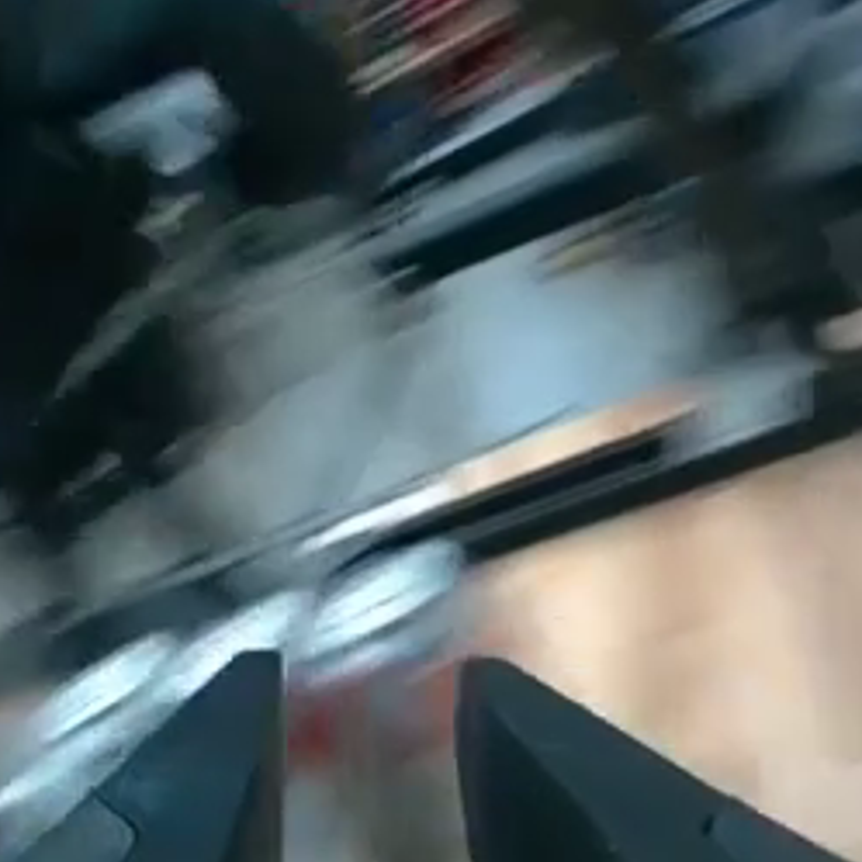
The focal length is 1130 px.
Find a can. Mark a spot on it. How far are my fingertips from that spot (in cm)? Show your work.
Where the fingertips would meet: at (373, 701), depth ≈ 11.0 cm
Can: at (385, 631), depth ≈ 41.2 cm
Forward = object depth - fingertip depth = 41.2 - 11.0 = 30.2 cm
Right of the fingertips ≈ 3.3 cm
Down from the fingertips ≈ 2.7 cm
Straight-line distance = sqrt(forward^2 + right^2 + down^2) = sqrt(30.2^2 + 3.3^2 + 2.7^2) = 30.5 cm
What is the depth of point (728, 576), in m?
0.61
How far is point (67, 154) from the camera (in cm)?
22.7
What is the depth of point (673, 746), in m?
0.53
